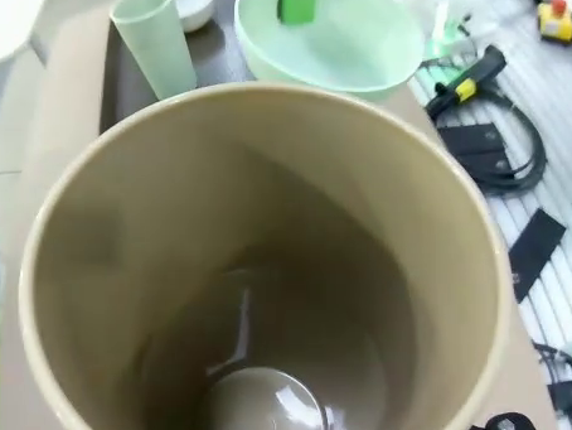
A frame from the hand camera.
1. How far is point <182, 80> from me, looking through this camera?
about 620 mm
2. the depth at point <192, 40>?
about 732 mm
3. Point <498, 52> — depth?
about 771 mm
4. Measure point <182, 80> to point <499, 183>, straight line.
about 507 mm
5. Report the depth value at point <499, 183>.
about 666 mm
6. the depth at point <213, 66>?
about 684 mm
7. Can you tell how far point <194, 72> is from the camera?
about 648 mm
